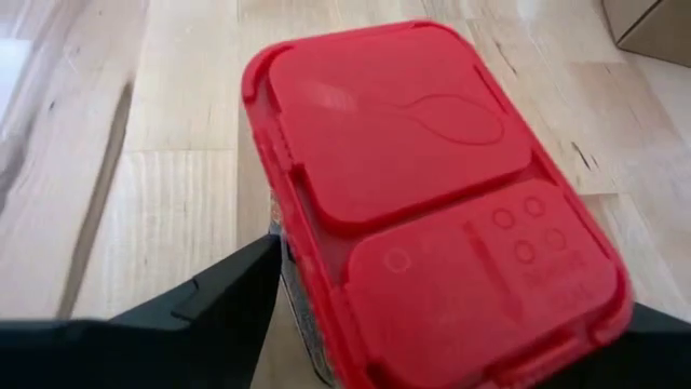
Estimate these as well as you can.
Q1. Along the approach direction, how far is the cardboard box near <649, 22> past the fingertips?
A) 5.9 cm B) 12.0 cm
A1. B

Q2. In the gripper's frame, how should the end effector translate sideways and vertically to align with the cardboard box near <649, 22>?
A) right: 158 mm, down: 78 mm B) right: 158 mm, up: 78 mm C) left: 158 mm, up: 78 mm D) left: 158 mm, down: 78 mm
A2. B

